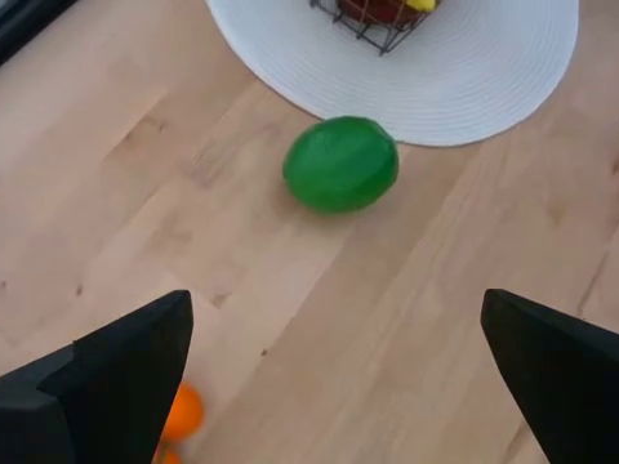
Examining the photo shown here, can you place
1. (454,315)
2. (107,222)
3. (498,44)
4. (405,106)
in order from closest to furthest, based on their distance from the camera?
(107,222)
(454,315)
(405,106)
(498,44)

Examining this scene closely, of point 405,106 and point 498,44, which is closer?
point 405,106

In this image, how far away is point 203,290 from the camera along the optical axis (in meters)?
0.302

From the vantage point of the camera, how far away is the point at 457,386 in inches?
12.39

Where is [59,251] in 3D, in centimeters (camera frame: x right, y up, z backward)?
(-17.9, -1.4, -29.2)

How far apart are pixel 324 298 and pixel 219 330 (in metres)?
0.080

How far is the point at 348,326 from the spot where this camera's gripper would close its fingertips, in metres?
0.210

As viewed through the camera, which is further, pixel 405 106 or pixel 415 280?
pixel 405 106

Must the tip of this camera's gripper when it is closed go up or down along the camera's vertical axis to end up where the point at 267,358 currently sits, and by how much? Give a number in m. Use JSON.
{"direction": "down", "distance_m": 0.071}

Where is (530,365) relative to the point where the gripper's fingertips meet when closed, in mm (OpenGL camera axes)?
(39, -8, 22)

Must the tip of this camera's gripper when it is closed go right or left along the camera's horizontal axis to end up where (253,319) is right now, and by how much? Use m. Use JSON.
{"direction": "left", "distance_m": 0.048}

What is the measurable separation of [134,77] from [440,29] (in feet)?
0.905

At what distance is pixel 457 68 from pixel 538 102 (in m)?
0.082

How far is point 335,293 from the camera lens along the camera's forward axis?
12.49 inches

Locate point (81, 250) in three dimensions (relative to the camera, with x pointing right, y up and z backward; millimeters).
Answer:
(-165, -14, -295)

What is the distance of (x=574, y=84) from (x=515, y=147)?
0.100m

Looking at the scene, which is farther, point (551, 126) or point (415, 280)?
point (551, 126)

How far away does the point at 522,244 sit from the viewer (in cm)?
35.3

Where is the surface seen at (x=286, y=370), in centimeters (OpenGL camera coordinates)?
(-1.7, -10.0, -29.8)

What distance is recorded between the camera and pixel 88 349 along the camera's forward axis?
6.9 centimetres

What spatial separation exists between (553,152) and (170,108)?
1.100 ft

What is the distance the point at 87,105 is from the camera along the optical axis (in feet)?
1.055

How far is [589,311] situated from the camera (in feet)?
1.140

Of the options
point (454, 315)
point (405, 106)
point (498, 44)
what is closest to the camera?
point (454, 315)

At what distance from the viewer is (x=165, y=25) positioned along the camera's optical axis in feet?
1.144

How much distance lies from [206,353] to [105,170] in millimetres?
157

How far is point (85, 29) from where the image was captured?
0.336 m
